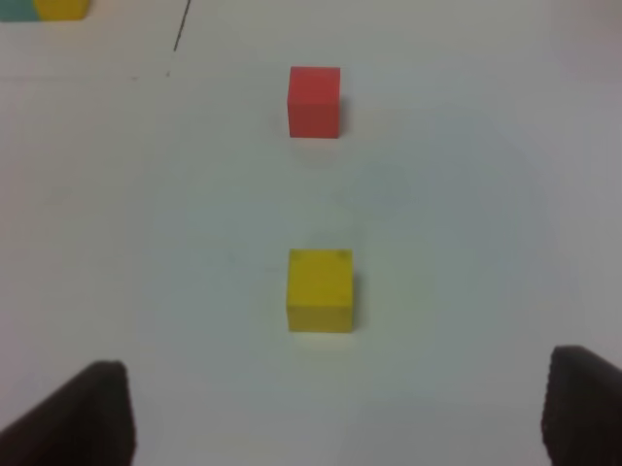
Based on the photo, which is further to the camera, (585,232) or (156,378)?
(585,232)

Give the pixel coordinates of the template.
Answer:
(44, 11)

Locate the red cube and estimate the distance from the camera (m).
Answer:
(313, 102), 0.447 m

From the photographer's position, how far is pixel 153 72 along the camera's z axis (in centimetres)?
53.2

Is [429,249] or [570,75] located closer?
[429,249]

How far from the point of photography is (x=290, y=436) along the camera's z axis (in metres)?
0.341

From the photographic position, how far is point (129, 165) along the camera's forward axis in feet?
1.527

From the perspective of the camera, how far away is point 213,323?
0.384 m

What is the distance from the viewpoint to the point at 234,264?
41.1 cm

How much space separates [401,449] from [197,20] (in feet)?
1.434

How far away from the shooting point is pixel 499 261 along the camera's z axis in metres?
0.409

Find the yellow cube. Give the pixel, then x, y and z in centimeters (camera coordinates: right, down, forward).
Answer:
[320,289], at (0.4, 3.3, 35.3)

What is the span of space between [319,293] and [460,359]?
0.098m

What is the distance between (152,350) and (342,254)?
5.27 inches

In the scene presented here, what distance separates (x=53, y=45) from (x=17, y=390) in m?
0.339

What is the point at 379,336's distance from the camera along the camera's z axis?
0.377m

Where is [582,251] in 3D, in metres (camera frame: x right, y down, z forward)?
(0.186, 0.012, 0.413)

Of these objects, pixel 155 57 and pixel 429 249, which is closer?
pixel 429 249

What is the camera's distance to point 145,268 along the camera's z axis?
1.341 feet

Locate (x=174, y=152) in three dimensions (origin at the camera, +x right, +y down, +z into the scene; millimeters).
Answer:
(-111, -65, 473)
